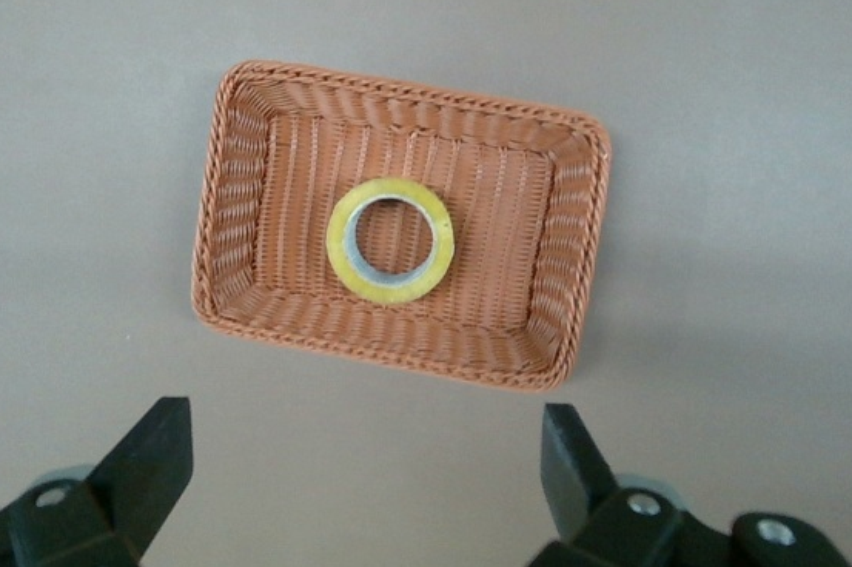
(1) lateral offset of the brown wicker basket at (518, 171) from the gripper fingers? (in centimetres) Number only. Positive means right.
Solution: +11.7
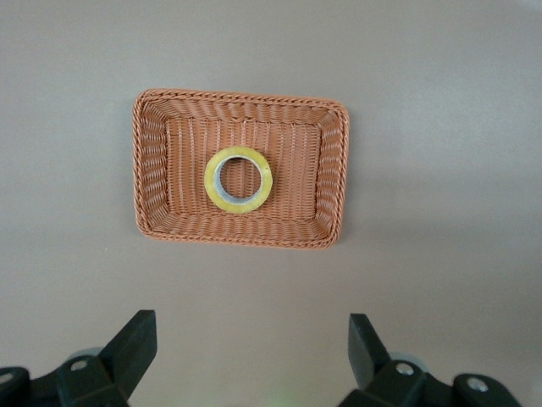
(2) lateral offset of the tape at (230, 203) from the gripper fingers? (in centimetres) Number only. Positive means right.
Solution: -6.4
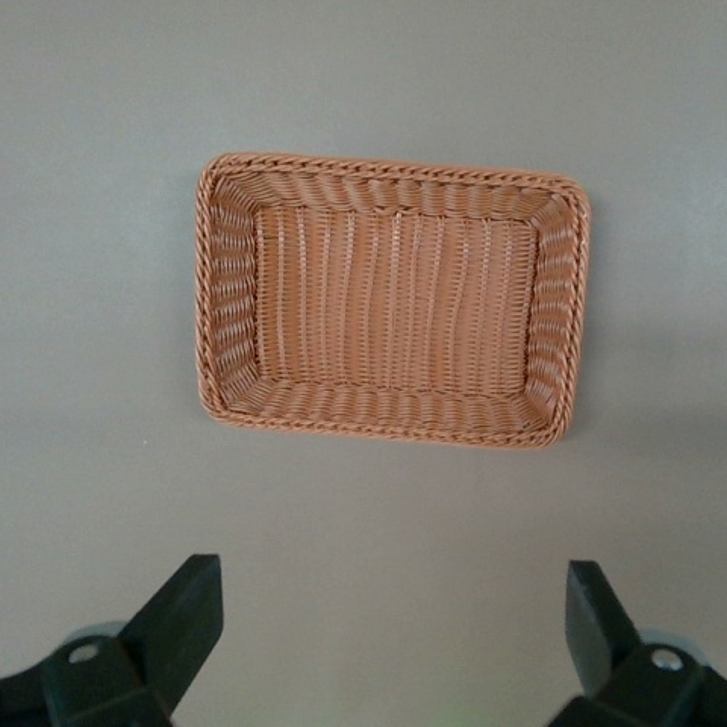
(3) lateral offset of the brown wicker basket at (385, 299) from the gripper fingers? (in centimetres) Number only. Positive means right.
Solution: -3.6
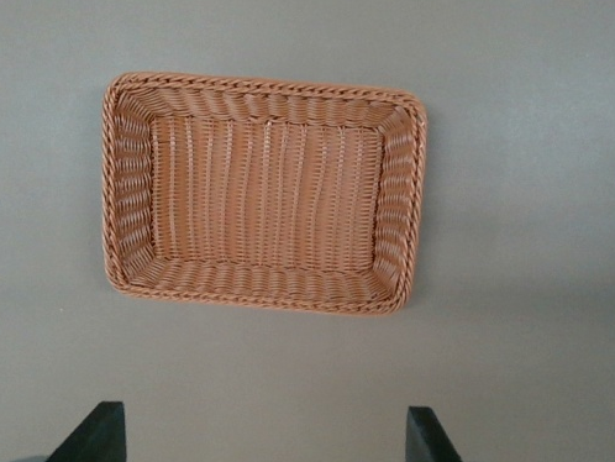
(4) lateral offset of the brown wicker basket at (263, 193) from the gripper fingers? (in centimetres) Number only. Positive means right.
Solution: -3.0
